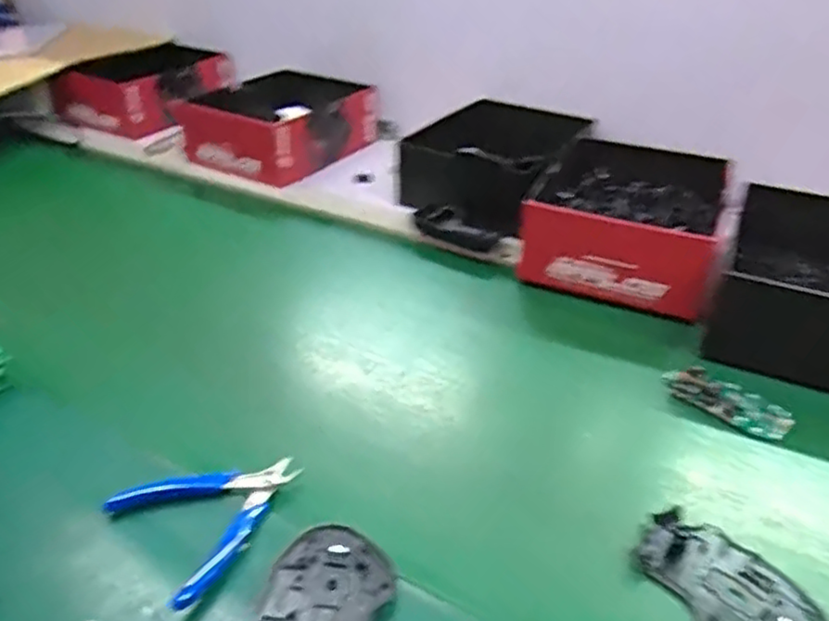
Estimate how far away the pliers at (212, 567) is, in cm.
46.1
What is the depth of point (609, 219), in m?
0.713
